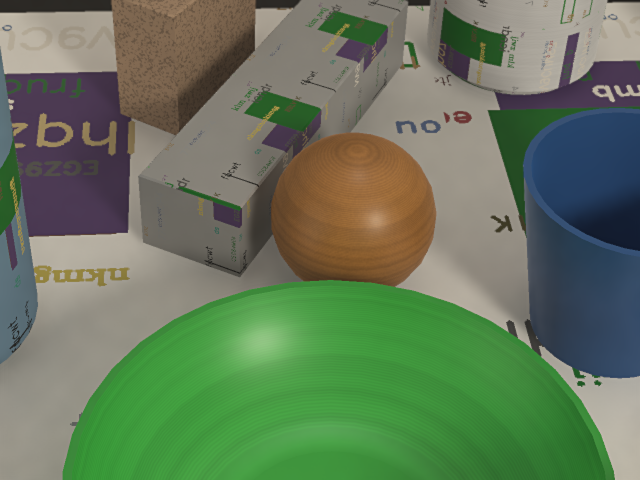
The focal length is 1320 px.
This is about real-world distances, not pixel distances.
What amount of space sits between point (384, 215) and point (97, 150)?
6.75 inches

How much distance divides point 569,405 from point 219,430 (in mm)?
125

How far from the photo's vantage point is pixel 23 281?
501 millimetres

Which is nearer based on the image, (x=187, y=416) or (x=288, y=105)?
(x=187, y=416)

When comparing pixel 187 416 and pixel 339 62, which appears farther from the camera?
pixel 339 62

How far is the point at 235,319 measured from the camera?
1.595ft

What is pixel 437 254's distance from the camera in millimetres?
568

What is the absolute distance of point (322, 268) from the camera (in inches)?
20.15

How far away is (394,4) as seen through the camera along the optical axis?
644 mm

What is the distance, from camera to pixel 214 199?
1.741 feet

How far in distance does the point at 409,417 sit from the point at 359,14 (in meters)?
0.229

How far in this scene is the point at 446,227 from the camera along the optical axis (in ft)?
1.907

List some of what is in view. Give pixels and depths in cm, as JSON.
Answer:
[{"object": "box", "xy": [267, 127], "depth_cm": 56.7}]

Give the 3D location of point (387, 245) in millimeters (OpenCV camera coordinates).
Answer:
(26, 2, 505)

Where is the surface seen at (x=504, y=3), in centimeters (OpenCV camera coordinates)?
(8.6, -11.1, 61.8)

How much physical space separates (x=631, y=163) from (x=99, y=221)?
0.744 ft

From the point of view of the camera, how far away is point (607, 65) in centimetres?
67.9

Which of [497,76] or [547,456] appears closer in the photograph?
[547,456]
